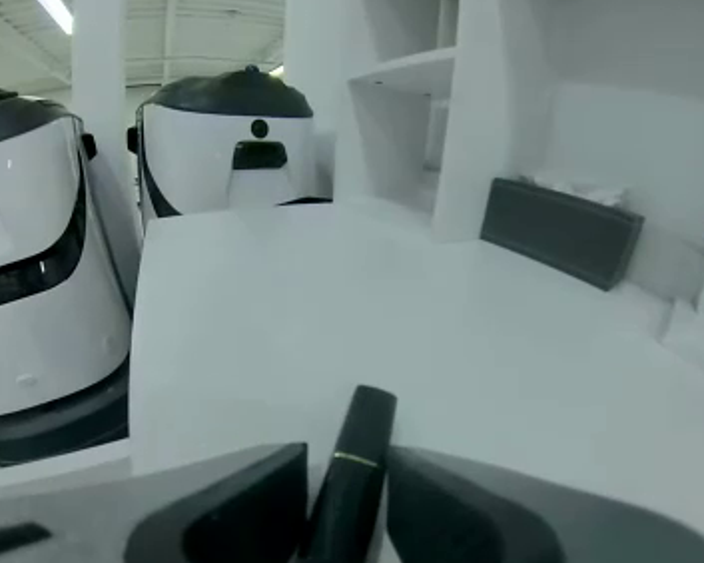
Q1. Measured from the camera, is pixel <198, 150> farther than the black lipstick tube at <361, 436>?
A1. Yes

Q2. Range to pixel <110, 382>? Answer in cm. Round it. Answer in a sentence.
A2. Relative to the camera, pixel <110, 382> sits at a depth of 76 centimetres.

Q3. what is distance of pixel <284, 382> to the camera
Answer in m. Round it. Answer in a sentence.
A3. The range from the camera to pixel <284, 382> is 0.15 metres.

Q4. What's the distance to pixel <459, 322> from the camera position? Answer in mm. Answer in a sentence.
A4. The range from the camera to pixel <459, 322> is 223 millimetres.

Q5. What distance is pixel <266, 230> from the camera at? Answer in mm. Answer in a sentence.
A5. The distance from the camera to pixel <266, 230> is 406 millimetres.

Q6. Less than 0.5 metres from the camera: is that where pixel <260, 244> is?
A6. Yes

